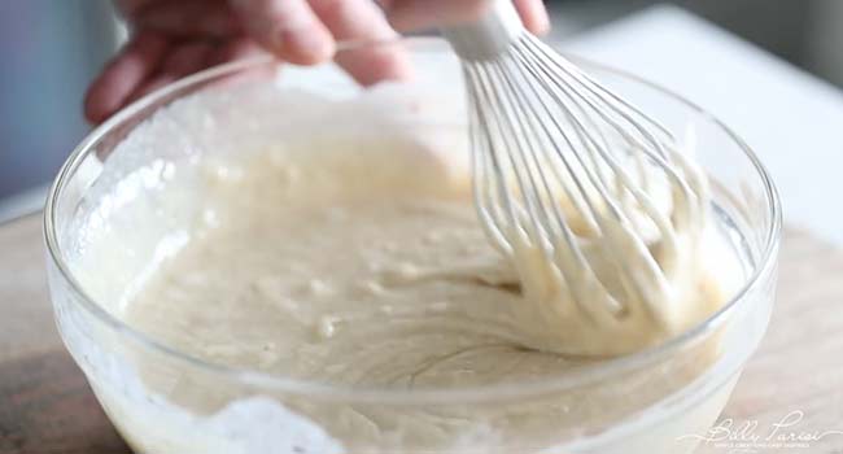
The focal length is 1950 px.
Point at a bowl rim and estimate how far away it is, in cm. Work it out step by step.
Position in the image: (401, 394)
Edge pixels: (48, 244), (754, 286)
Size in the image = √((754 − 48)² + (286 − 244)²) = 707 px
Actual size ≈ 22.0 cm
Distance from the camera = focal length × actual size / size in the image = 1950 × 22.0 / 707 = 60.7 cm
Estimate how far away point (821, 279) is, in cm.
79.3
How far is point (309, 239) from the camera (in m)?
0.795
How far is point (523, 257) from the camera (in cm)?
70.4
